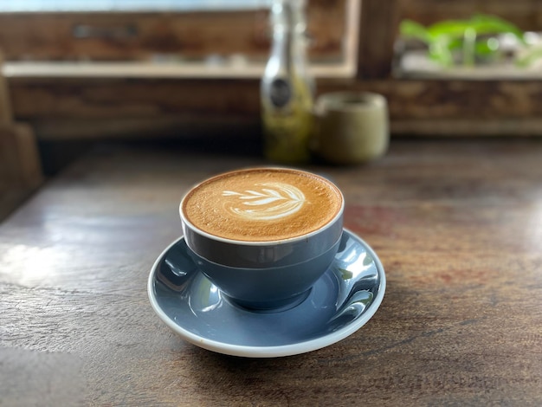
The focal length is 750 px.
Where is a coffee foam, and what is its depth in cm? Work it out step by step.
Location: (262, 204)
Edge pixels: (181, 208), (342, 201)
Size in the image = √((342 − 181)² + (208 − 201)²) = 161 px
True size ≈ 10.6 cm
Distance from the camera = focal length × true size ÷ size in the image = 750 × 10.6 ÷ 161 = 49.4 cm
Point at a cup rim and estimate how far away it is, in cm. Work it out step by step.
Location: (267, 241)
Edge pixels: (181, 216), (344, 208)
Size in the image = √((344 − 181)² + (216 − 208)²) = 163 px
True size ≈ 9.6 cm
Distance from the camera = focal length × true size ÷ size in the image = 750 × 9.6 ÷ 163 = 44.2 cm
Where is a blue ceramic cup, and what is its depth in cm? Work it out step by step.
Location: (266, 258)
Edge pixels: (198, 265), (337, 249)
Size in the image = √((337 − 198)² + (265 − 249)²) = 140 px
True size ≈ 8.5 cm
Distance from the camera = focal length × true size ÷ size in the image = 750 × 8.5 ÷ 140 = 45.5 cm
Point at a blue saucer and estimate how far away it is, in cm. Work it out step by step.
Location: (267, 327)
Edge pixels: (153, 308), (382, 298)
Size in the image = √((382 − 153)² + (308 − 298)²) = 229 px
True size ≈ 14.6 cm
Distance from the camera = focal length × true size ÷ size in the image = 750 × 14.6 ÷ 229 = 47.8 cm
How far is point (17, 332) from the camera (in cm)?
48.0
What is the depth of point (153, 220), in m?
0.633
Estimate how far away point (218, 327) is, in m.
0.467
